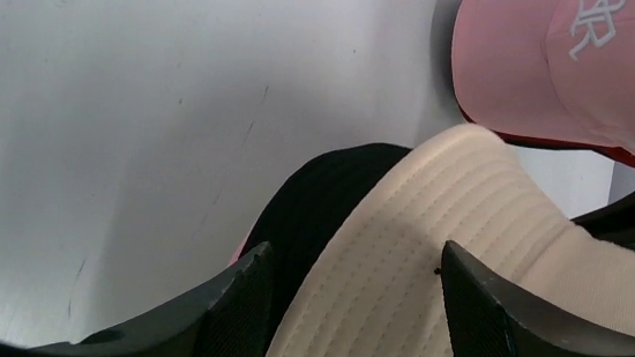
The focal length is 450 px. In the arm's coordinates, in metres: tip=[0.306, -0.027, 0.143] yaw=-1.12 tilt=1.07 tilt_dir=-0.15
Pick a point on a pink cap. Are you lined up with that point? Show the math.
Pink cap: pixel (592, 46)
Spot straight below the gripper: (351, 250)
Error right in the image ≈ 0.242 m
Error up in the image ≈ 0.110 m
Image right, in the arm's axes = (cos(yaw), sin(yaw)) = (cos(-1.12), sin(-1.12)) = (0.436, -0.900)
Image up, in the arm's axes = (-sin(yaw), cos(yaw)) = (0.900, 0.436)
Move = error right * image right + error up * image up = 0.242 * (0.436, -0.900) + 0.110 * (0.900, 0.436) = (0.205, -0.170) m
Target = tip + move = (0.306, -0.027) + (0.205, -0.170) = (0.511, -0.197) m
Distance to move = sqrt(0.205^2 + (-0.170)^2) = 0.266 m
Lined up (within 0.02 m)? 0.266 >= 0.02, so no
